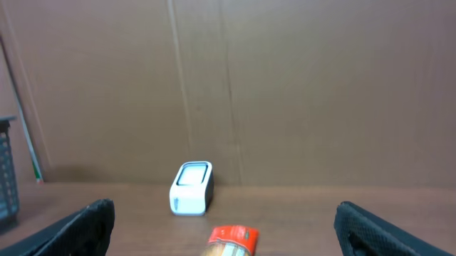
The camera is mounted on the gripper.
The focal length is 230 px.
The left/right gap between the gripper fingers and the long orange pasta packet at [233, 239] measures 1.1 cm to the right.
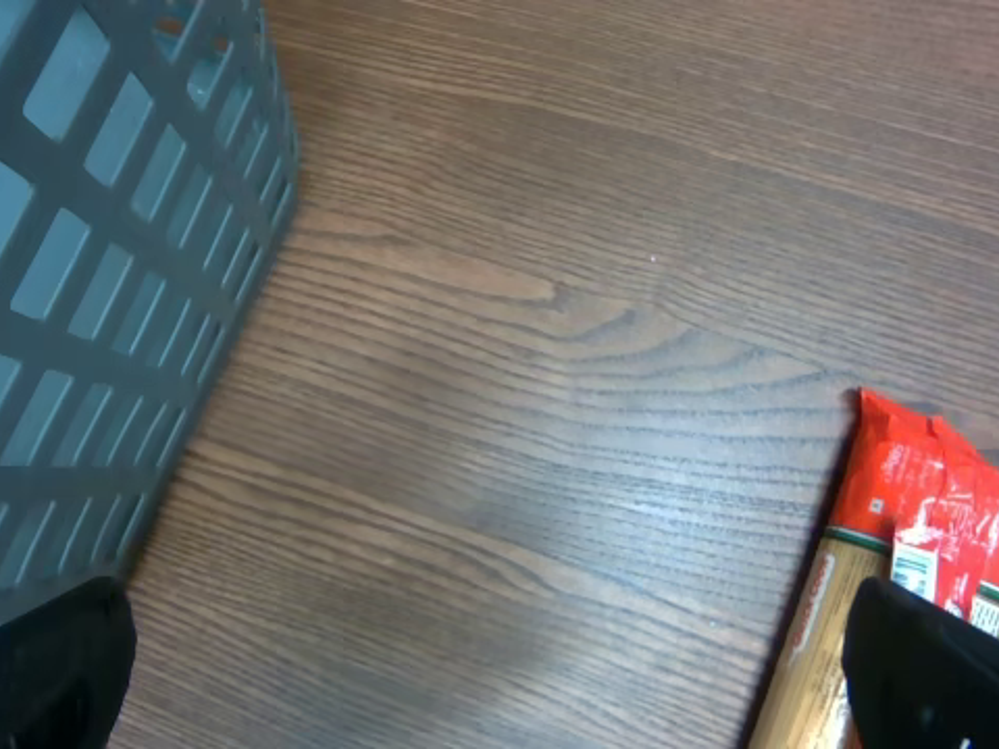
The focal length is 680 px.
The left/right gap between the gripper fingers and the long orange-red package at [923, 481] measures 18.2 cm to the right.
